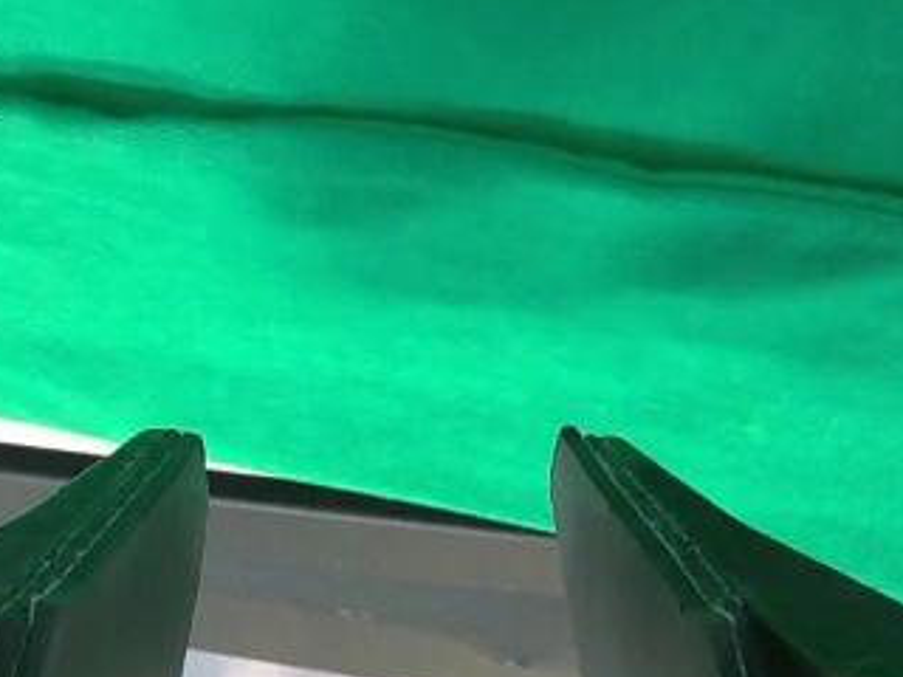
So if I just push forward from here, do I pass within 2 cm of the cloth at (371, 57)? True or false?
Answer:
False
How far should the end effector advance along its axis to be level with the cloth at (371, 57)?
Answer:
2.9 cm
